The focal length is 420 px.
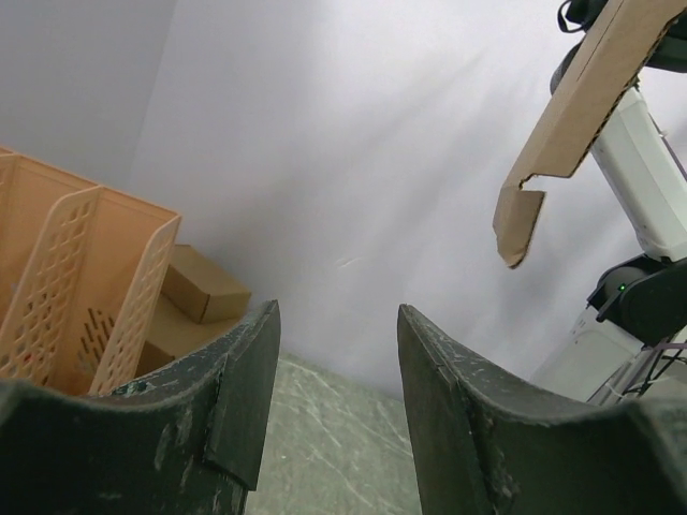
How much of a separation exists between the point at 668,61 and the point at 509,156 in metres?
0.326

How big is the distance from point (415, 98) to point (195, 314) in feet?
1.696

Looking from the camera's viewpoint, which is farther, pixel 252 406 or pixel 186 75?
pixel 186 75

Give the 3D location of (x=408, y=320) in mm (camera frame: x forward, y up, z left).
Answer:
(132, -19, -21)

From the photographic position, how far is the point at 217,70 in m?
0.752

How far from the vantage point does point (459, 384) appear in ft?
0.272

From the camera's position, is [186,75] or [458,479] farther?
[186,75]

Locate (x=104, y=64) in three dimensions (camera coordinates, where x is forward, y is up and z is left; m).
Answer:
(0.648, 0.305, 0.370)

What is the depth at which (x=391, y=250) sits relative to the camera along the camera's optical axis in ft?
2.589

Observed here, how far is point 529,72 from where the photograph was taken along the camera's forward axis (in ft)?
2.339

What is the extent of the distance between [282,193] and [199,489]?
2.407ft

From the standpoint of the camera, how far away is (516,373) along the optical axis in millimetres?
823

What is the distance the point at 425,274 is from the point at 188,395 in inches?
29.33

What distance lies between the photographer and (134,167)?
0.812 m

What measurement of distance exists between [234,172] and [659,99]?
0.774 m

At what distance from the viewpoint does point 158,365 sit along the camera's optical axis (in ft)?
1.828

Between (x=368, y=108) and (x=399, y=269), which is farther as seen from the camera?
(x=399, y=269)

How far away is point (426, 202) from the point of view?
765 mm

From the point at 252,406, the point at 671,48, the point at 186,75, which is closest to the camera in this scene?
the point at 252,406

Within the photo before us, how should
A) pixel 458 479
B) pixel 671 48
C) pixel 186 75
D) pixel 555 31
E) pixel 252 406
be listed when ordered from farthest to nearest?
pixel 186 75
pixel 555 31
pixel 671 48
pixel 252 406
pixel 458 479

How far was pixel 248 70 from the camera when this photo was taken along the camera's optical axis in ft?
2.447

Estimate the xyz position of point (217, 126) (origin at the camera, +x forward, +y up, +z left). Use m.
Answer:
(0.774, 0.248, 0.231)

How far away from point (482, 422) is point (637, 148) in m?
0.471
